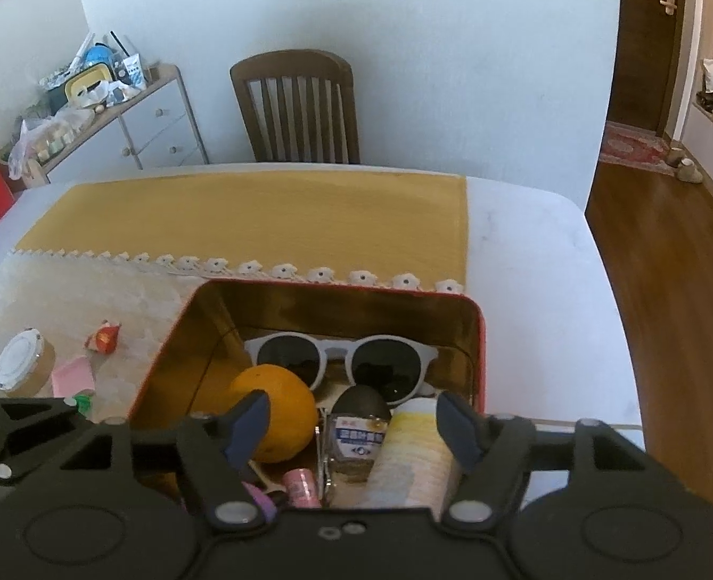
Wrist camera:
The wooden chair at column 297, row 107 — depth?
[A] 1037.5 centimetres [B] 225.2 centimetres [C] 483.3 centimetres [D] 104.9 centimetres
[D] 104.9 centimetres
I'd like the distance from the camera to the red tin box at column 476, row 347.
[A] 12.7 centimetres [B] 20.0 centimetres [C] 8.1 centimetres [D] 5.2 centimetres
[B] 20.0 centimetres
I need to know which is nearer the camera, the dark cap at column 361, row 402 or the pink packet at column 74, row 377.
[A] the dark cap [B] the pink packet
[A] the dark cap
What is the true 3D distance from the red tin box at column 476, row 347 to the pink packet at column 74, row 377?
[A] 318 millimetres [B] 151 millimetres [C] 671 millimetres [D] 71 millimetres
[A] 318 millimetres
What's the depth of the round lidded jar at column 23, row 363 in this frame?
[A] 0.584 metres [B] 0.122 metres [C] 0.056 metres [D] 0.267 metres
[D] 0.267 metres
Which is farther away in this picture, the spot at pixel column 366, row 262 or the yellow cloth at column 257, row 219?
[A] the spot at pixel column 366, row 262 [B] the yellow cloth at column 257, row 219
[B] the yellow cloth at column 257, row 219
